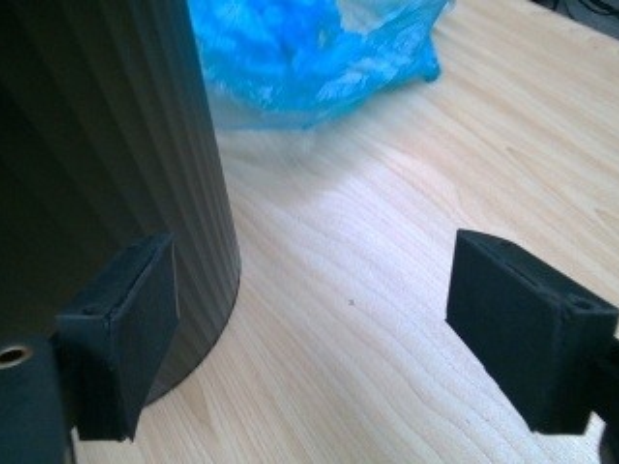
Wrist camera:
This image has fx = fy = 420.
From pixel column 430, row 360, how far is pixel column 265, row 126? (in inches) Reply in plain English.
Straight-line distance, pixel column 430, row 360 to pixel column 265, row 126: 8.1 inches.
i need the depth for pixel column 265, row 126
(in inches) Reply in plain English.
The estimated depth of pixel column 265, row 126 from the camera is 13.1 inches.
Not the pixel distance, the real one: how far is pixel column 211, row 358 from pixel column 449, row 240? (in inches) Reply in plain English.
Measured in 3D, the distance from pixel column 211, row 358 to pixel column 449, row 240 is 7.0 inches.
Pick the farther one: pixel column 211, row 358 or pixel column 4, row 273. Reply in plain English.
Of pixel column 211, row 358 and pixel column 4, row 273, the more distant from the viewpoint is pixel column 211, row 358.
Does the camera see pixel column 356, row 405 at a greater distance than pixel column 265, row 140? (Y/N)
N.
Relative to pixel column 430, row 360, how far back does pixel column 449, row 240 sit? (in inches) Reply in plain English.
The depth offset of pixel column 449, row 240 relative to pixel column 430, row 360 is 1.7 inches.
